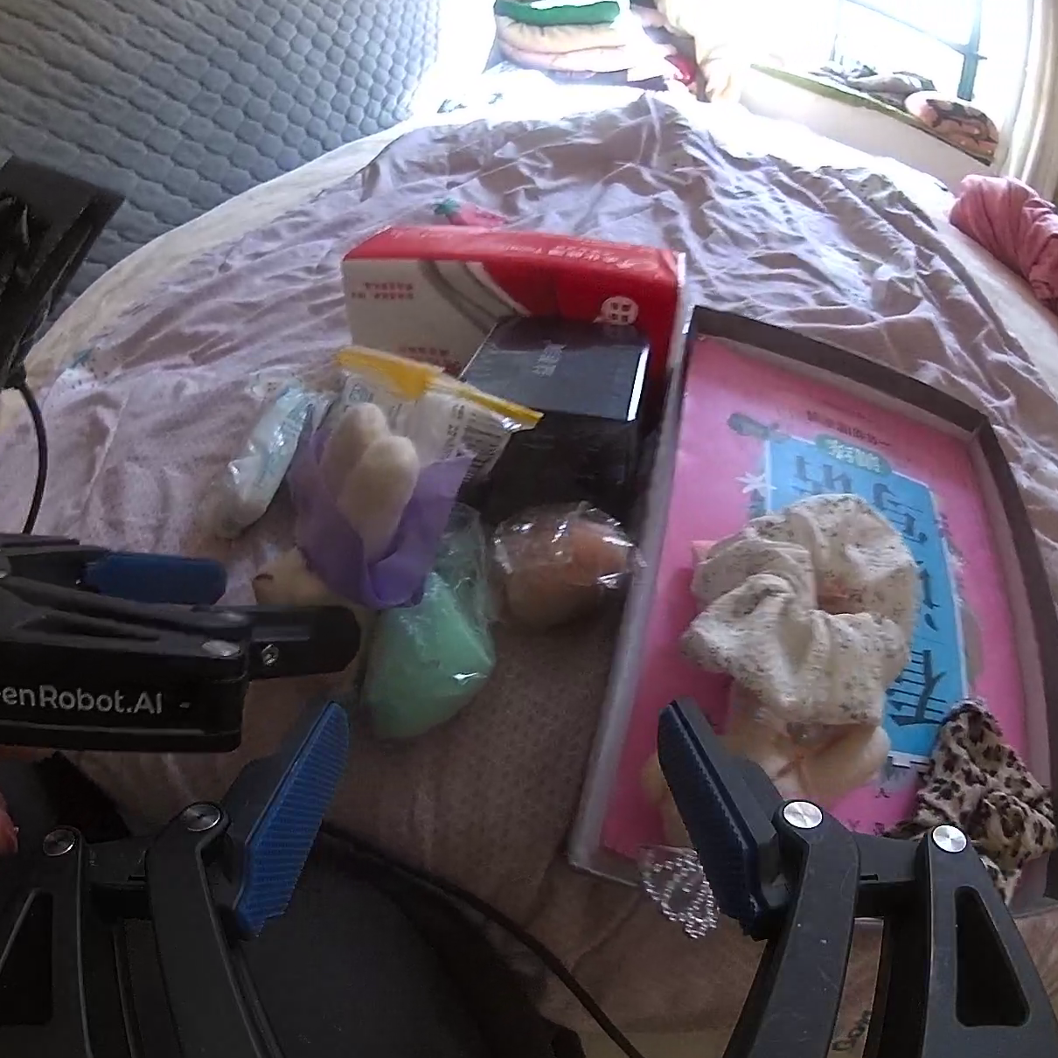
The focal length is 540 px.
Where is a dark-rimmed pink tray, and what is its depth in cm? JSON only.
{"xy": [824, 455], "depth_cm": 25.6}
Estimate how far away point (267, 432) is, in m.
0.221
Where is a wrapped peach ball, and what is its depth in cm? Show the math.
Location: (562, 562)
Edge pixels: (497, 576), (631, 551)
Apparent span = √((631 − 497)² + (576 − 551)²) = 136 px
Physical span ≈ 4.6 cm
Depth = focal length × physical span / apparent span = 540 × 4.6 / 136 = 18.3 cm
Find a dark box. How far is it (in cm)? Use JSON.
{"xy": [569, 395], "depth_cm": 19.9}
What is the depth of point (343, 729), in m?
0.114
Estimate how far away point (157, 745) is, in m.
0.083
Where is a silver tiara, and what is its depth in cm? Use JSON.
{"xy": [679, 893], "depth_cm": 11.6}
